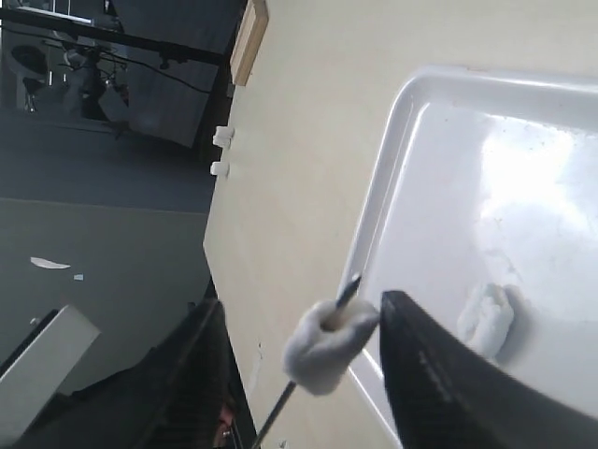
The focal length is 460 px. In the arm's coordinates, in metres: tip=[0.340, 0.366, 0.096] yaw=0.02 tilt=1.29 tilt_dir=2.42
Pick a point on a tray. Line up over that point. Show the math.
Tray: pixel (482, 195)
Going straight down, the gripper lands at: (593, 348)
Error right in the image ≈ -0.039 m
Error up in the image ≈ 0.070 m
Image right, in the arm's axes = (cos(yaw), sin(yaw)) = (cos(0.02), sin(0.02)) = (1.000, 0.020)
Image up, in the arm's axes = (-sin(yaw), cos(yaw)) = (-0.020, 1.000)
Move = error right · image right + error up · image up = -0.039 · (1.000, 0.020) + 0.070 · (-0.020, 1.000) = (-0.040, 0.069) m
Target = tip + move = (0.340, 0.366) + (-0.040, 0.069) = (0.300, 0.435) m
Length of the move = √((-0.040)² + 0.069²) = 0.080 m
Lined up already (within 0.02 m)? 0.080 ≥ 0.02, so no
